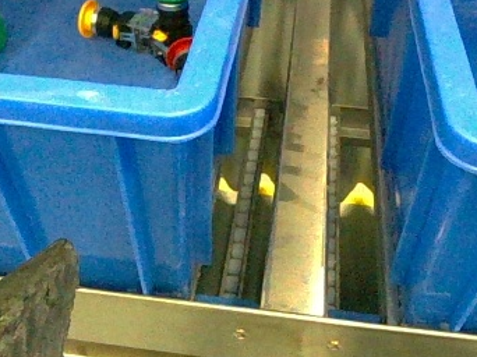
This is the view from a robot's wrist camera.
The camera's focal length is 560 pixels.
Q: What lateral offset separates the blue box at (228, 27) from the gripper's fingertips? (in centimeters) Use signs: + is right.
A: -2
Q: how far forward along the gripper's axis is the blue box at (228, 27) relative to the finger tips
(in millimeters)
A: 189
